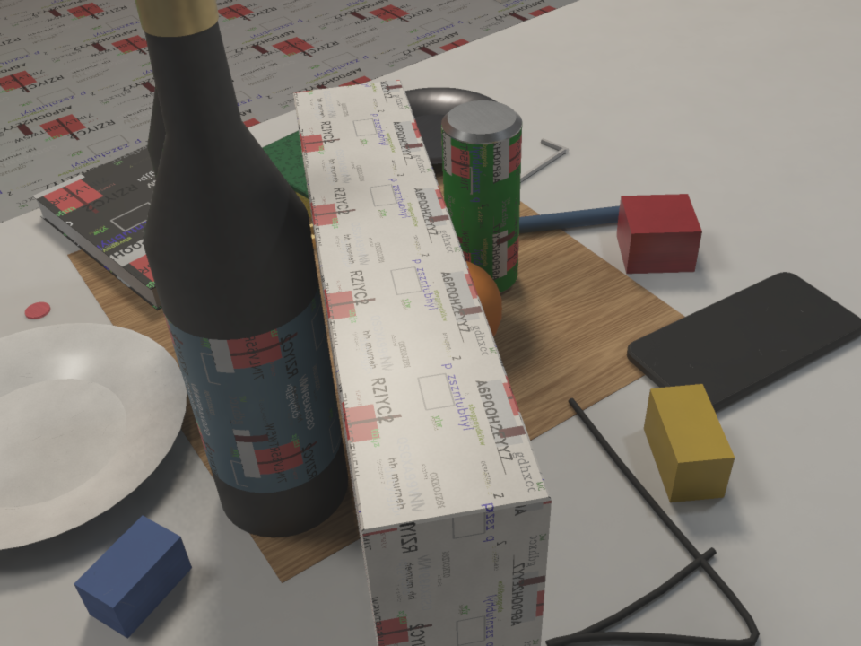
Estimate the block at pixel 688,443's real width, not how big it looks in the image.
Roughly 44 mm.
Say which is more distant from the camera: the block at pixel 688,443 or the box at pixel 420,388.
The block.
How much length does the block at pixel 688,443 have?
Roughly 68 mm.
